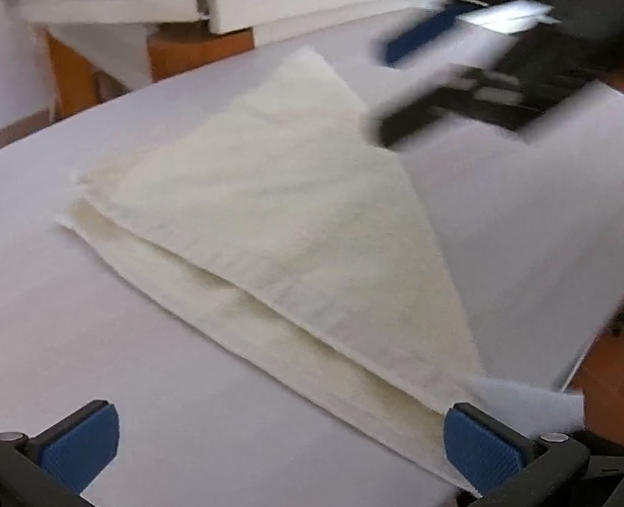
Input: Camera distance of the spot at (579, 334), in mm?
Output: About 204 mm
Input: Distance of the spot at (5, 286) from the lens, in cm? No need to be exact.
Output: About 23 cm
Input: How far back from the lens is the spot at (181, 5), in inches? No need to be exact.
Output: About 16 in
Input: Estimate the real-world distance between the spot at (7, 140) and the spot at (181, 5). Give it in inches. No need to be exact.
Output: About 66 in
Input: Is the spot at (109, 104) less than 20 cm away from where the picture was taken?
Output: No
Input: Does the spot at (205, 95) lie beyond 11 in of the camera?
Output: Yes
